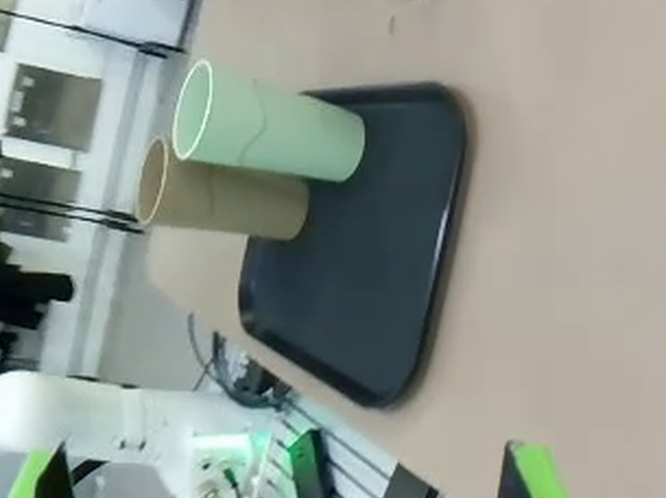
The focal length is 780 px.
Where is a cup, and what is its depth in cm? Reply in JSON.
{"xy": [236, 121], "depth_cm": 64.3}
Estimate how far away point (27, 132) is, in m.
4.420
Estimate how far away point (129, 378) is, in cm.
420.1
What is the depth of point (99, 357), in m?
4.746
